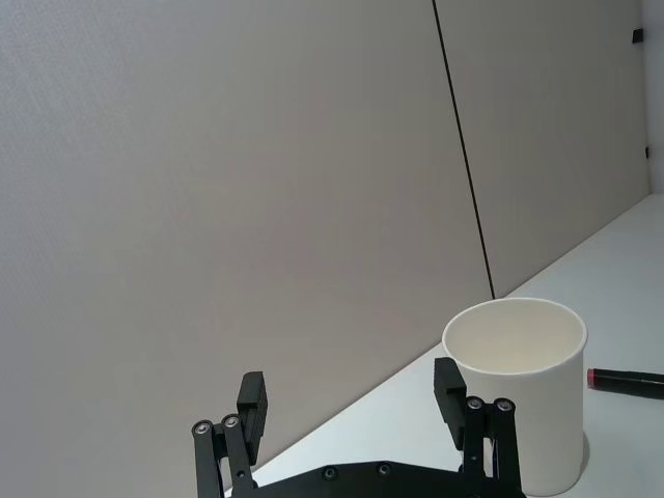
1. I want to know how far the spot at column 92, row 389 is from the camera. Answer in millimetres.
Its depth is about 283 mm.
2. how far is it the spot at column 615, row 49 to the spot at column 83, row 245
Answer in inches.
Just about 27.2 in.
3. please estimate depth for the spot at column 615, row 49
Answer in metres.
Maybe 0.566 m.
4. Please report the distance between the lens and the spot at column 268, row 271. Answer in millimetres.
I'd estimate 344 mm.
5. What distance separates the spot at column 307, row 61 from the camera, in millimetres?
Its depth is about 344 mm.
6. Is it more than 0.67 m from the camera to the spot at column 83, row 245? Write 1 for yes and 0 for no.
0
